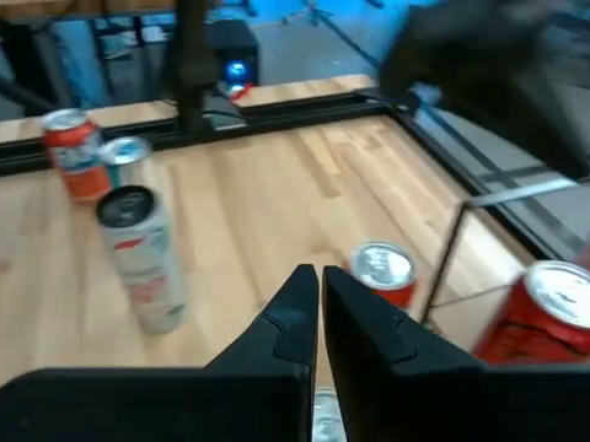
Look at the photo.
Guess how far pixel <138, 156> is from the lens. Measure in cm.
43.0 centimeters

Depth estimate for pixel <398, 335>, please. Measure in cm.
6.7 centimeters

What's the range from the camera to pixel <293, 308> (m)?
0.078 meters

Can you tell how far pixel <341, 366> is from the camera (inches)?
3.3 inches

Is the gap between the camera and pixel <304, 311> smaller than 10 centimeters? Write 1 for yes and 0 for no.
1

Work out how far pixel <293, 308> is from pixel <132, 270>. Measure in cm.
30.9 centimeters

